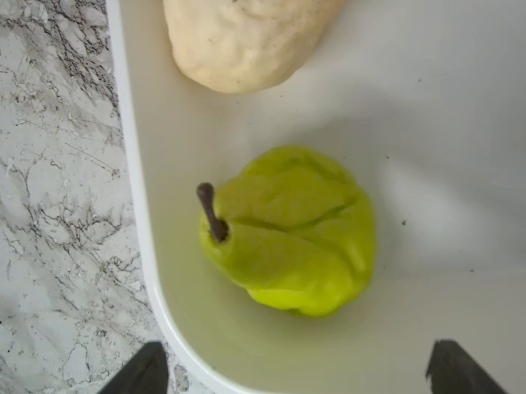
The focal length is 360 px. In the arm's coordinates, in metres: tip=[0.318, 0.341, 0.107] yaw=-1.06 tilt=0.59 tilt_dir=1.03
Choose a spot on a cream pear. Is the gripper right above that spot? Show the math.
Cream pear: pixel (254, 1)
Where the gripper would land: (330, 305)
Offset right in the picture ≈ -0.024 m
Offset up in the picture ≈ 0.108 m
Picture right, in the arm's axes = (cos(yaw), sin(yaw)) = (cos(-1.06), sin(-1.06)) = (0.489, -0.872)
Picture up, in the arm's axes = (-sin(yaw), cos(yaw)) = (0.872, 0.489)
Move = offset right · picture right + offset up · picture up = -0.024 · (0.489, -0.872) + 0.108 · (0.872, 0.489) = (0.082, 0.074) m
Target = tip + move = (0.318, 0.341) + (0.082, 0.074) = (0.400, 0.415) m
Length of the move = √(0.082² + 0.074²) = 0.110 m
Lined up (within 0.02 m)? 0.110 ≥ 0.02, so no
